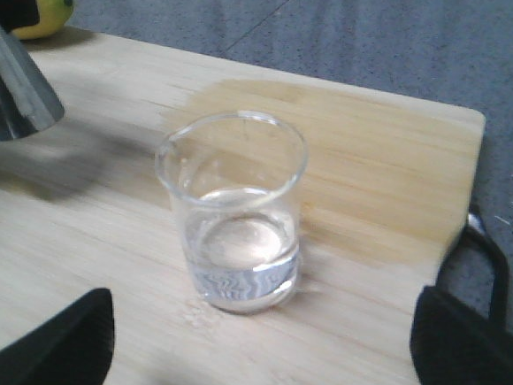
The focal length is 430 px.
To reach the lemon near (47, 26), the hand has to go left.
